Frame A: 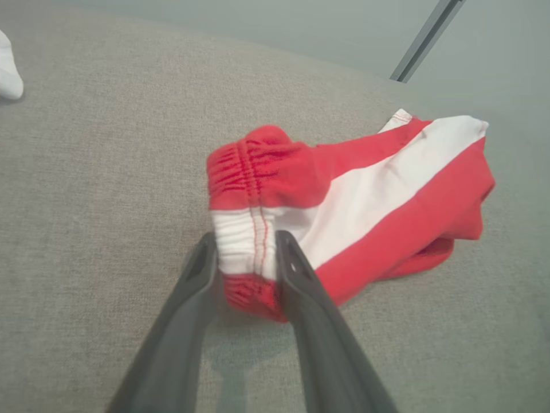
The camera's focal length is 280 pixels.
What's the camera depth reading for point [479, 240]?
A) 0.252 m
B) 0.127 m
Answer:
A
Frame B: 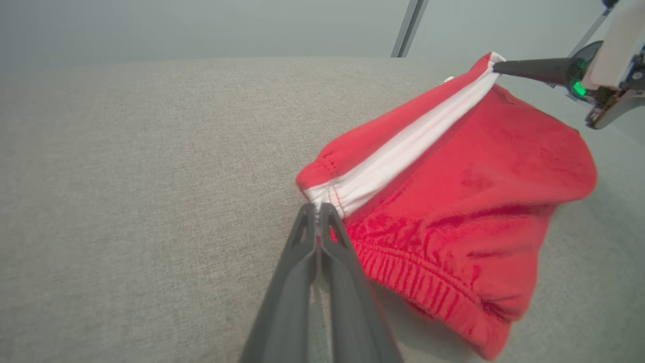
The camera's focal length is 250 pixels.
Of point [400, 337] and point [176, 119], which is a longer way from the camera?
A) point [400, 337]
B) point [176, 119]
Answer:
B
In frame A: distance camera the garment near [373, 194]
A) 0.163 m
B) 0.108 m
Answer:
A
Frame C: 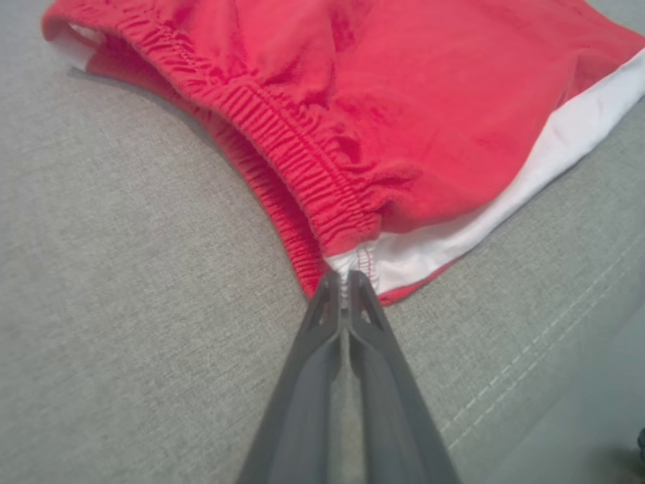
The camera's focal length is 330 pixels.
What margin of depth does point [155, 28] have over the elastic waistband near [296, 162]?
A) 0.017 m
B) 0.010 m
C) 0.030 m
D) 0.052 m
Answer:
C
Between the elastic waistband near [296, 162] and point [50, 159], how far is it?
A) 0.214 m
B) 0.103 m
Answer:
B
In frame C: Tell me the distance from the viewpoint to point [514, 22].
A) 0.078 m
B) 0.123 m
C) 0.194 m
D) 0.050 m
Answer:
C
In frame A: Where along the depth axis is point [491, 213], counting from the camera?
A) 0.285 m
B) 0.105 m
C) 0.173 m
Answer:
A
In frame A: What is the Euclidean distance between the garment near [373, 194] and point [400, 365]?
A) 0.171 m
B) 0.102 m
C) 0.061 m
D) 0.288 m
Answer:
B
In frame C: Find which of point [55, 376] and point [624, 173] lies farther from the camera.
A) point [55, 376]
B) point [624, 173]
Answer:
B
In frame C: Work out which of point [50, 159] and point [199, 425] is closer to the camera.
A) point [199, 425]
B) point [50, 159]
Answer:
A
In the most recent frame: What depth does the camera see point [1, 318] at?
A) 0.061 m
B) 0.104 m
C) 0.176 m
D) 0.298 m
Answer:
B
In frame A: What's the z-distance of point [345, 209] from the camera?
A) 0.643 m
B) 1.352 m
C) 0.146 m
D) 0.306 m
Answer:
C
